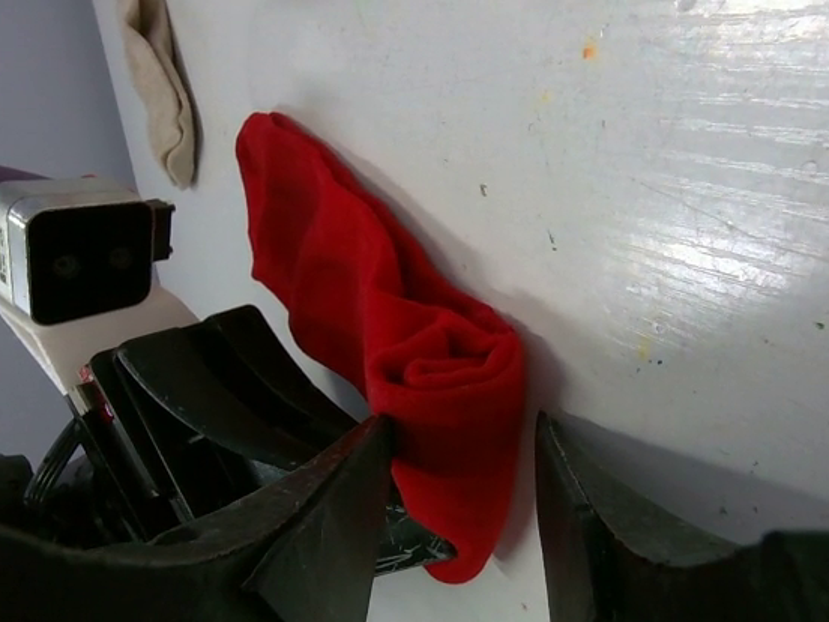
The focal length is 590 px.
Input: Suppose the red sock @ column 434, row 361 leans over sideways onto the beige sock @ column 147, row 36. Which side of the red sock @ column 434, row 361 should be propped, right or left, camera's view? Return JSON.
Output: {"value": "left"}
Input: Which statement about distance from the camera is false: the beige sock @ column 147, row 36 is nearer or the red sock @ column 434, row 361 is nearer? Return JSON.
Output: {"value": "the beige sock is nearer"}
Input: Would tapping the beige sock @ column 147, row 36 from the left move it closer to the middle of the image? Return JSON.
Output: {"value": "yes"}
